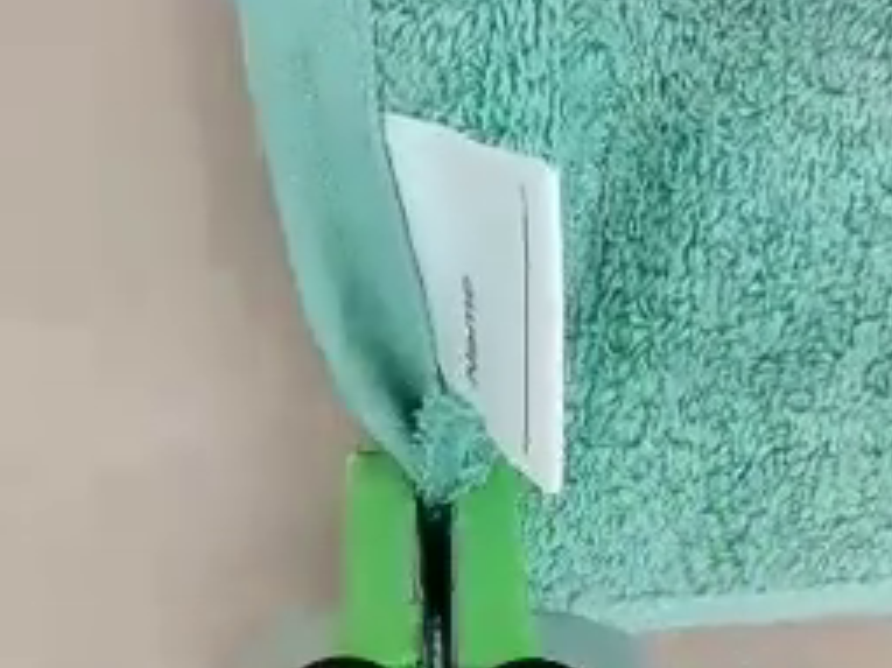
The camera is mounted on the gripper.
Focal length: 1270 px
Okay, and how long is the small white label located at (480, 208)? 40 millimetres
